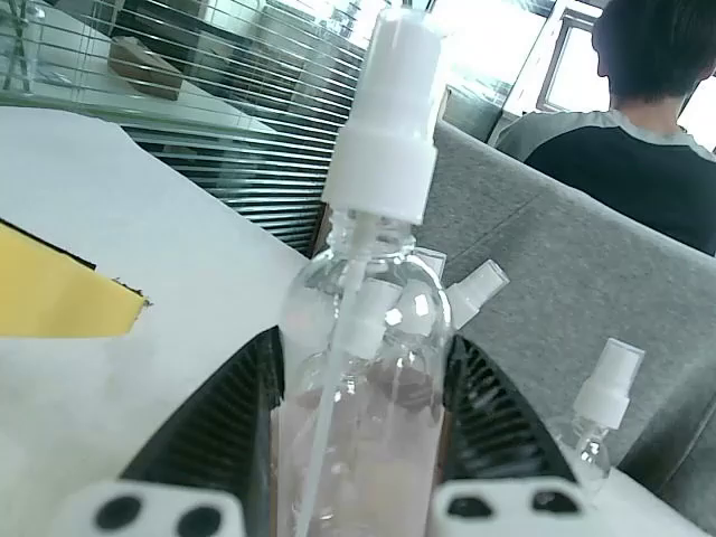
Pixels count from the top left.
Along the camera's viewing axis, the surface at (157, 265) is 44.1cm out.
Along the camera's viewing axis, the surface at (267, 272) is 51.8cm out.
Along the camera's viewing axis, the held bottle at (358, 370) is 11.2cm out.
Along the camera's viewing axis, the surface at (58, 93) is 74.1cm out.
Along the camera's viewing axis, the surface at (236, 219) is 61.3cm out.
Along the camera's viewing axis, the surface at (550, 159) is 70.7cm out.
